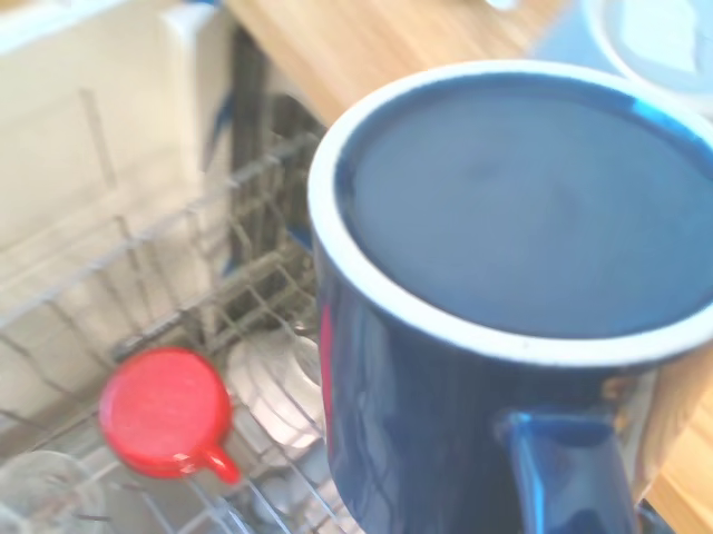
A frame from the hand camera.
[INFO] depth to the red mug seen at x=164, y=409 (centimetres): 43.9
[INFO] distance from camera to point x=115, y=126 (centimetres): 44.0
[INFO] distance point x=80, y=236 to the red mug seen at x=164, y=409 (centimetres): 16.4
[INFO] lens-to-point x=124, y=114 distance (centimetres): 43.6
[INFO] point x=80, y=236 or point x=156, y=78 in front: point x=156, y=78
